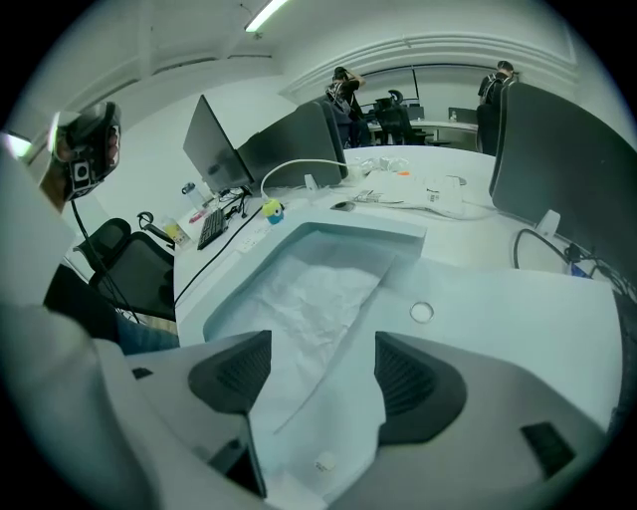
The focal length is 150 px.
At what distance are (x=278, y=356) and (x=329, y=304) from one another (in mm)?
97

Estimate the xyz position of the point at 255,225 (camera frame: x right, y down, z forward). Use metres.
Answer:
(-0.179, -0.086, 0.384)

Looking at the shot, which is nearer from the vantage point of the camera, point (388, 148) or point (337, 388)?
point (337, 388)

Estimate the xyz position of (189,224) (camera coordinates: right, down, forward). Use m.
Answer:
(-1.043, -0.260, 0.953)

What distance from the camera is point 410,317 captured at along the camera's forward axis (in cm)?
15.6

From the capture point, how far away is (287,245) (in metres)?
0.255

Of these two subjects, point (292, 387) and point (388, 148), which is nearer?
point (292, 387)

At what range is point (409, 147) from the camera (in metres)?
0.628

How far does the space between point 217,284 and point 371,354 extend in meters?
0.240

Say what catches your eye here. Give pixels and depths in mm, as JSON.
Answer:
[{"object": "flat white lid", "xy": [422, 313], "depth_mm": 154}, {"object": "white box", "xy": [351, 232], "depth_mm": 235}]

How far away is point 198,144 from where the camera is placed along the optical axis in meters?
0.485

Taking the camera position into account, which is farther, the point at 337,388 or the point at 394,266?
the point at 394,266

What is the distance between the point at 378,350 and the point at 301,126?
0.515 m

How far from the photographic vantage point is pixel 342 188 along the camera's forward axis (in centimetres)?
45.1

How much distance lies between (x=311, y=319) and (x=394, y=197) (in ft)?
1.017

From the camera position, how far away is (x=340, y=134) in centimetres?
94.6

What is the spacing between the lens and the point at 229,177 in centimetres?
57.1

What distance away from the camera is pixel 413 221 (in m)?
0.263
